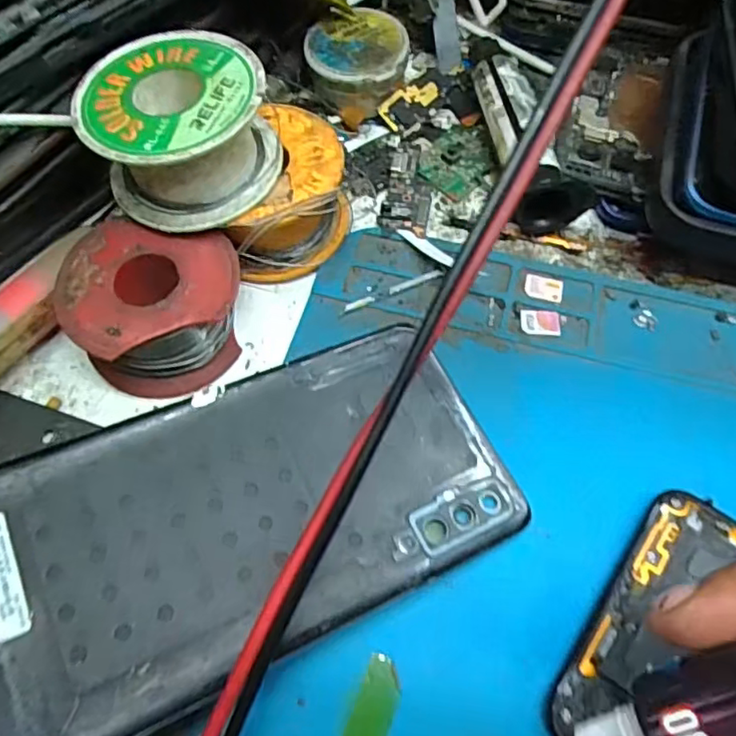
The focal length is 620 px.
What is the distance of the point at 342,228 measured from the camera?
0.216 m

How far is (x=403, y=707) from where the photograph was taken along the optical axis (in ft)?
0.500

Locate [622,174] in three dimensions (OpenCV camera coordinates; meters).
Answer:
(0.089, -0.068, 0.218)

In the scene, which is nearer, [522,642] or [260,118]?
[522,642]

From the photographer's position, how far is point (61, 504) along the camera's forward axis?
156mm

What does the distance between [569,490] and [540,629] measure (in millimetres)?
40

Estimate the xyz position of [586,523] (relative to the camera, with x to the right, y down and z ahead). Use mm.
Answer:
(62, 44, 176)

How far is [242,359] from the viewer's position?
0.198 meters

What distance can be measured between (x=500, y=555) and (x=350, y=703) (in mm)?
53

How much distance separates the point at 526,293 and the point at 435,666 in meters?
0.119

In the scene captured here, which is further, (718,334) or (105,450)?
(718,334)

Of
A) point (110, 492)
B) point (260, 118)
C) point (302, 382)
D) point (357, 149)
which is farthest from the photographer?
point (357, 149)

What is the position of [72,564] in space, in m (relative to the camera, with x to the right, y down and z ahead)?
(-0.071, 0.047, 0.150)

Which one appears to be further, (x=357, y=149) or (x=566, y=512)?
(x=357, y=149)

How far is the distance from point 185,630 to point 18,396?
92mm

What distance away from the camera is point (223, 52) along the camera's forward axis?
181mm

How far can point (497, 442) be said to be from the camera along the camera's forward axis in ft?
0.608

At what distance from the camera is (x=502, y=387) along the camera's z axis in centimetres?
19.4

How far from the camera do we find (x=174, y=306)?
17.7cm

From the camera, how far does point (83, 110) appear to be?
170 millimetres

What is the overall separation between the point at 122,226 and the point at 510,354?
0.416ft

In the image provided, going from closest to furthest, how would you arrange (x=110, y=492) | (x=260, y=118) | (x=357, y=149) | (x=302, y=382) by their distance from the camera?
(x=110, y=492) < (x=302, y=382) < (x=260, y=118) < (x=357, y=149)

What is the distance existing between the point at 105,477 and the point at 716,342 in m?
0.189
